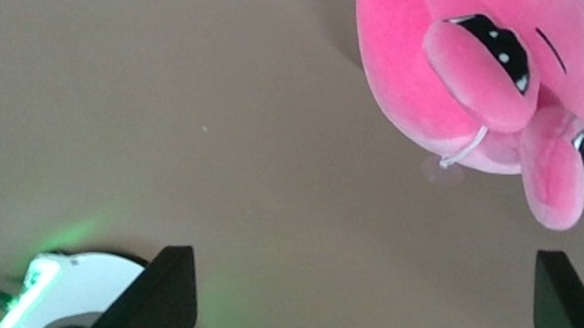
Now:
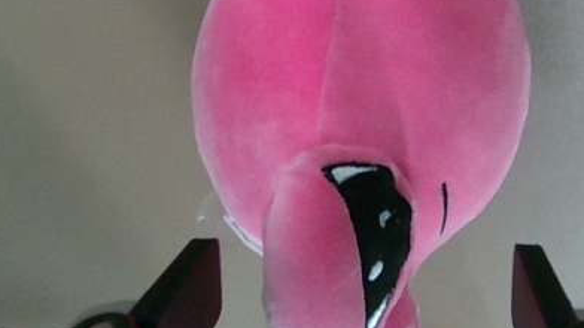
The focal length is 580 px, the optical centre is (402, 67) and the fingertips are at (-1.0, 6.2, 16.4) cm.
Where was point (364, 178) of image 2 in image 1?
[470, 20]
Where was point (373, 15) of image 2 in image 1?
out of view
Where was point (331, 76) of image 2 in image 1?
[432, 7]
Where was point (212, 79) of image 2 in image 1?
[379, 65]
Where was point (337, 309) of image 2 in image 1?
[483, 65]
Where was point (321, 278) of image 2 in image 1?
[461, 49]
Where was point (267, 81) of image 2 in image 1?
[404, 35]
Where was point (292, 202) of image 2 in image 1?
[433, 36]
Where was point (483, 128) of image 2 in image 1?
out of view
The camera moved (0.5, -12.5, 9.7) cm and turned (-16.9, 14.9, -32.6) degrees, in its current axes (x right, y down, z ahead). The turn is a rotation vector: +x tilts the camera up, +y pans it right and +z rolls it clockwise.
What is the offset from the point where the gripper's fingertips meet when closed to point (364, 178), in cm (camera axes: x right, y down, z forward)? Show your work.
In image 1: (470, 20)
Lens distortion: small
Without the rotation = (470, 20) rotated by (16.9, -14.9, 32.6) degrees = (391, -148)
Shift in y = -148 − 178 = -326 px
Pixels from centre = -148 − 67 = -215 px
Depth = (focal length × move down − pixels from centre × move ahead) ÷ shift = (580 × (-12.5) − (-215) × 9.7) ÷ (-326) = (-7250 − (-2085.5)) ÷ (-326) = -5164.5 ÷ (-326) = 15.8 cm
Right of the camera = (x − centre x) × depth ÷ focal length = (364 − 402) × 15.8 ÷ 580 = -1.0 cm
Down from the camera = (y − centre y) × depth ÷ focal length = (178 − 67) × 15.8 ÷ 580 = 3.0 cm
From the fingertips = (right, down, depth) − fingertips = (-1.0, 3.0, 15.8) − (-1.0, 6.2, 16.4) = (0.0, -3.2, -0.6) cm
Between the fingers? no
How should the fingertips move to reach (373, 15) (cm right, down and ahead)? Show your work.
In image 1: out of view, so can't triangulate
Depth ≈ 18.6 cm
Right of the camera = (x − centre x) × depth ÷ focal length = (373 − 402) × 18.6 ÷ 580 = -0.9 cm
Down from the camera = (y − centre y) × depth ÷ focal length = (15 − 67) × 18.6 ÷ 580 = -1.7 cm
From the fingertips = (right, down, depth) − fingertips = (-0.9, -1.7, 18.6) − (-1.0, 6.2, 16.4) = (0.1, -7.9, 2.2) cm
Between the fingers? no
